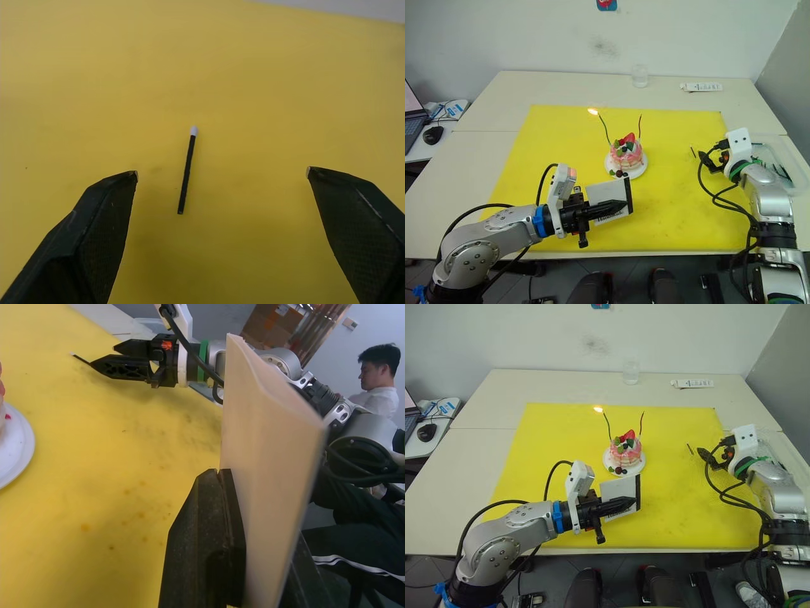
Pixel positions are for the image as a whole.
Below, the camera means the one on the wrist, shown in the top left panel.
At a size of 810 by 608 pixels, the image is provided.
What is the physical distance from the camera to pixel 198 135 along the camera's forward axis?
0.140 meters

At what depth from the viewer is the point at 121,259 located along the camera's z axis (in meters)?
0.079

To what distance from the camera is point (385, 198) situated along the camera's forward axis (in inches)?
2.72

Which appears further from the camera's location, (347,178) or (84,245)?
(347,178)

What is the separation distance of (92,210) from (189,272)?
4.3 cm

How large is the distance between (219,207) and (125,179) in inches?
1.83

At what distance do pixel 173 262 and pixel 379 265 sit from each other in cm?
6.4

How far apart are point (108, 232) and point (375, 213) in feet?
0.241

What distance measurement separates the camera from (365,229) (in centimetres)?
6.7

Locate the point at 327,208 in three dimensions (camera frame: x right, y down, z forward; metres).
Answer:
(0.043, 0.020, 0.087)

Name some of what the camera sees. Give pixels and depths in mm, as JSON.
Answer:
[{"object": "match", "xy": [187, 170], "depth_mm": 125}]

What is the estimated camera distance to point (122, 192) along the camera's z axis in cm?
8.4

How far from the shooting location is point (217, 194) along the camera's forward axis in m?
0.118

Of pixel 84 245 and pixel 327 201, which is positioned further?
pixel 327 201

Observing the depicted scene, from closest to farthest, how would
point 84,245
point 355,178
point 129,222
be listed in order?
point 84,245, point 355,178, point 129,222

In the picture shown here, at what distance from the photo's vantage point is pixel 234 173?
0.411ft

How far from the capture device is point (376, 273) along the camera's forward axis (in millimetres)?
63

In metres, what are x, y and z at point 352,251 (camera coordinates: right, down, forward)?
(0.044, 0.030, 0.072)
